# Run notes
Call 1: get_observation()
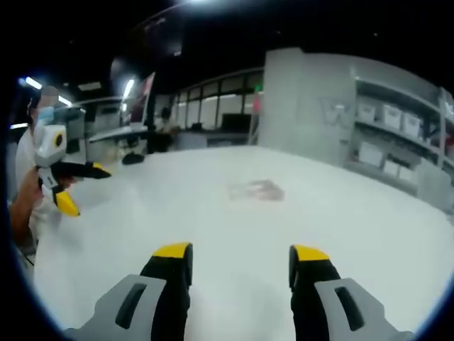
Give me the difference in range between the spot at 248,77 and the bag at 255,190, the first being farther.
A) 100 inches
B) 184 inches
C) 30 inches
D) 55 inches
A)
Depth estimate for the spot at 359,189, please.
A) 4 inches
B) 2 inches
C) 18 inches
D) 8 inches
C)
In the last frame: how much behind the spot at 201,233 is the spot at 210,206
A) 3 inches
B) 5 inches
A)
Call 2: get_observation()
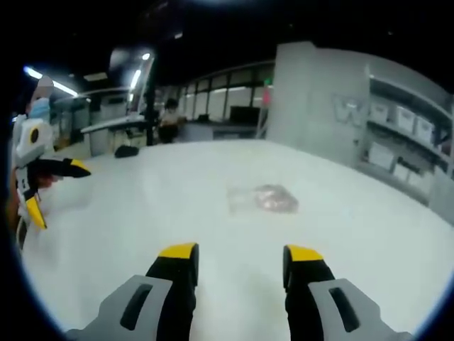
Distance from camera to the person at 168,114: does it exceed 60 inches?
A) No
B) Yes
B)
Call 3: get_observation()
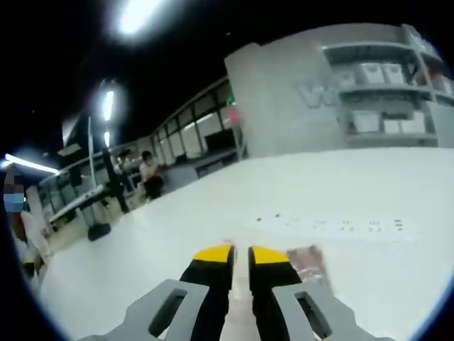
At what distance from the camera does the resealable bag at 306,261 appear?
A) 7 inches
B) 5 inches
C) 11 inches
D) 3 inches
B)
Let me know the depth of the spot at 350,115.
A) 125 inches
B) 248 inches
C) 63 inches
C)
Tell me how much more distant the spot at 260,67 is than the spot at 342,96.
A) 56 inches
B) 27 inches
B)
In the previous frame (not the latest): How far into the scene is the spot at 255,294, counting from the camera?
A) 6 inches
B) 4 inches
B)
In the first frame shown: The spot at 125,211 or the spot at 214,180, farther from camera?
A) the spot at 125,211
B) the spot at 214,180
B)
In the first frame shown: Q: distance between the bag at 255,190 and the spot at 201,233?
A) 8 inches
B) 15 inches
A)
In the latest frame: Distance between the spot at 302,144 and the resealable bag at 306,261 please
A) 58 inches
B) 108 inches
B)
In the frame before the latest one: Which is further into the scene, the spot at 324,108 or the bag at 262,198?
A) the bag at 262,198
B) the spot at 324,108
B)
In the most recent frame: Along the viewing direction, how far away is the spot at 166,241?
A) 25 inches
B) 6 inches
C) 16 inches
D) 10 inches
D)
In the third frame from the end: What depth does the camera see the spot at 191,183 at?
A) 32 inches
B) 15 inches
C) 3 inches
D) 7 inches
B)
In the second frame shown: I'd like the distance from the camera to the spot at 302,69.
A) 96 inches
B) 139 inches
A)
